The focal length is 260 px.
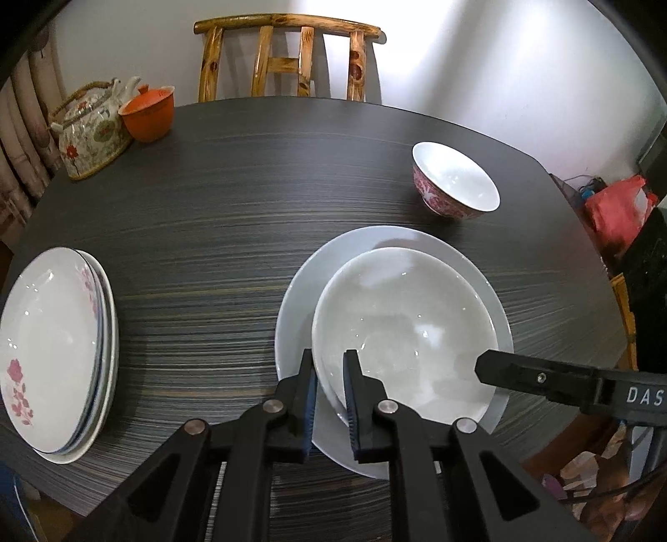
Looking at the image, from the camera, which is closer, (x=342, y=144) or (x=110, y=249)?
(x=110, y=249)

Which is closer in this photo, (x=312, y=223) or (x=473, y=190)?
(x=312, y=223)

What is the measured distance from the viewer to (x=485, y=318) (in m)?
0.132

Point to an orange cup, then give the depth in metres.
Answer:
(150, 113), 0.209 metres

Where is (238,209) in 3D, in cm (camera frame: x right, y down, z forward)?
(-8.4, -7.3, 21.9)

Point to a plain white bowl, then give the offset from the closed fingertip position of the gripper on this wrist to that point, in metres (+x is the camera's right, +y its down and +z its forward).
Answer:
(400,325), offset (0.045, -0.011, 0.025)

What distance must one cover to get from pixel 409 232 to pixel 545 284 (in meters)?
0.257

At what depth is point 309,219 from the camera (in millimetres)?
224

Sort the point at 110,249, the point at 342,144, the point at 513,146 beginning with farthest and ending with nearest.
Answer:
the point at 513,146 > the point at 342,144 > the point at 110,249

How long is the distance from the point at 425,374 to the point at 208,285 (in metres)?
0.166

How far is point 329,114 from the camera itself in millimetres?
336

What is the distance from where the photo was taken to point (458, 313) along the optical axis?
144 millimetres

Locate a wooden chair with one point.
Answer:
[288,58]

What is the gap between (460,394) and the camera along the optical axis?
12.2 cm

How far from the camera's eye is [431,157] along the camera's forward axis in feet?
0.822

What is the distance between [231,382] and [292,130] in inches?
12.20

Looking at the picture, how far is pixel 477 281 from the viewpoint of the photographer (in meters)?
0.152

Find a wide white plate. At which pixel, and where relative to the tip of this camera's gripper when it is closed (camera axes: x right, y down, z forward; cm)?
(300,292), offset (-1.3, -3.2, -0.8)

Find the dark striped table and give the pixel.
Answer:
(250, 188)

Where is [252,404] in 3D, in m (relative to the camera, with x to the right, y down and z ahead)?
(-0.050, 0.075, 0.148)

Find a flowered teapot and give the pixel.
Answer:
(88, 134)

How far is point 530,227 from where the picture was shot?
11.92 inches

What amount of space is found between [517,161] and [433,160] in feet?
1.350
